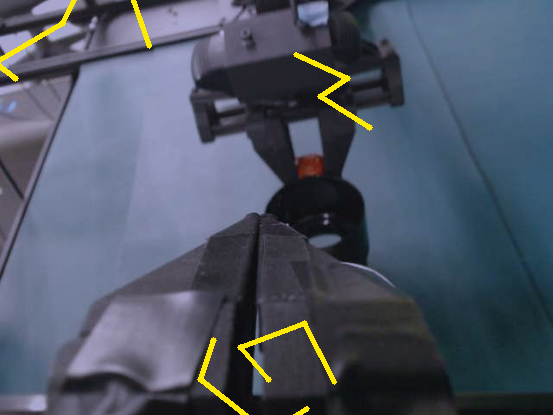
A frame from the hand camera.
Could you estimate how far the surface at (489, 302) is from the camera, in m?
approx. 0.391 m
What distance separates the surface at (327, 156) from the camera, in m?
approx. 0.390 m
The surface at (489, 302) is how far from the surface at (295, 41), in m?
approx. 0.232 m
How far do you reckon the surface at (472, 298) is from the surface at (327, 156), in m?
approx. 0.148 m
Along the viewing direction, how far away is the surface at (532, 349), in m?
approx. 0.361 m
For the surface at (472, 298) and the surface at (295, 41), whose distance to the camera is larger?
the surface at (472, 298)
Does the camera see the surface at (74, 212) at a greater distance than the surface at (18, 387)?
yep
